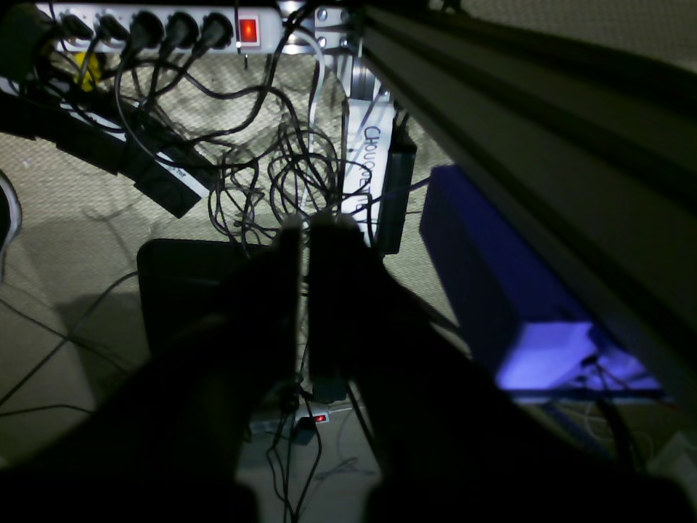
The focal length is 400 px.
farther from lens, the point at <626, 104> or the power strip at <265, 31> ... the power strip at <265, 31>
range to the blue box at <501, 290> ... 6 inches
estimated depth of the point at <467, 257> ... 7 inches
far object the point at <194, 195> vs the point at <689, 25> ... the point at <689, 25>
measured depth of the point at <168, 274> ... 31 inches
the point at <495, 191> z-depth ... 7 inches
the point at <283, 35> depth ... 19 inches
